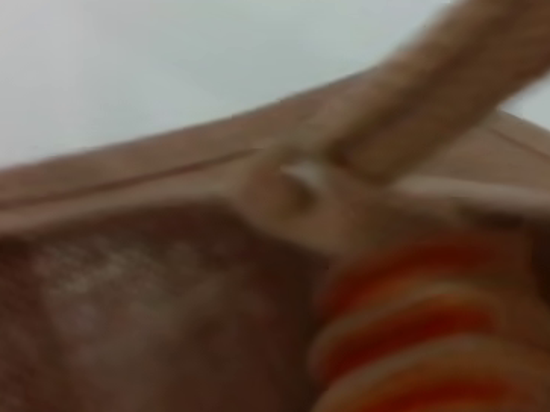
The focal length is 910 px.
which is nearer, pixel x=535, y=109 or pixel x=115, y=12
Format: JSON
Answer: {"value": "pixel x=535, y=109"}
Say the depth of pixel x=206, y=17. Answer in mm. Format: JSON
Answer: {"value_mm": 467}
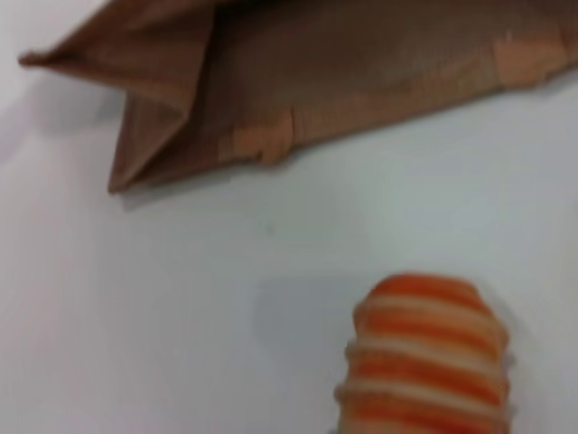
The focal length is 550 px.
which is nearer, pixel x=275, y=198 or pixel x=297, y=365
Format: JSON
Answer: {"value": "pixel x=297, y=365"}
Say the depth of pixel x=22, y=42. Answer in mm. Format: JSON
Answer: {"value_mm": 514}
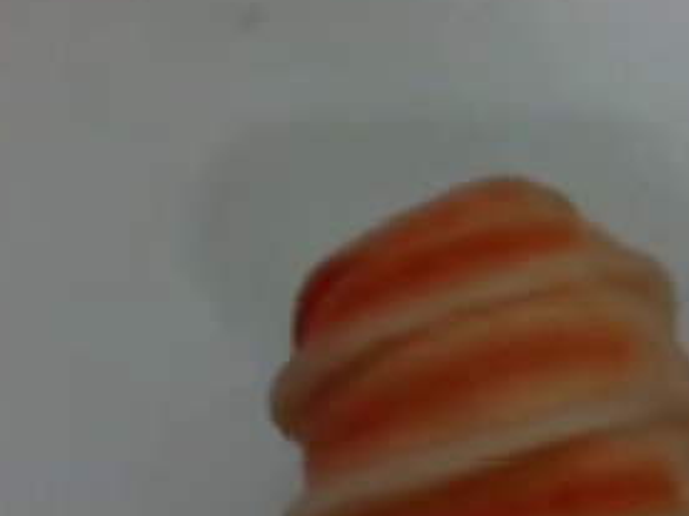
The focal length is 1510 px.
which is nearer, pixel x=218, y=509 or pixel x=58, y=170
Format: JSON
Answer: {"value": "pixel x=218, y=509"}
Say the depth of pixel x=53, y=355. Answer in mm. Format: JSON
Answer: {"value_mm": 261}
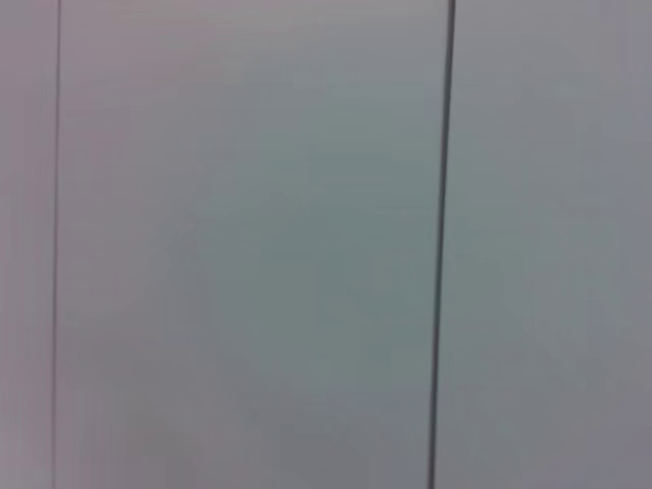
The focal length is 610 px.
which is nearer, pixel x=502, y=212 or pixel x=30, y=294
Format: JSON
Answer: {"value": "pixel x=502, y=212"}
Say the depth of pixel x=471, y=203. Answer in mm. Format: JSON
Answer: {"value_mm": 333}
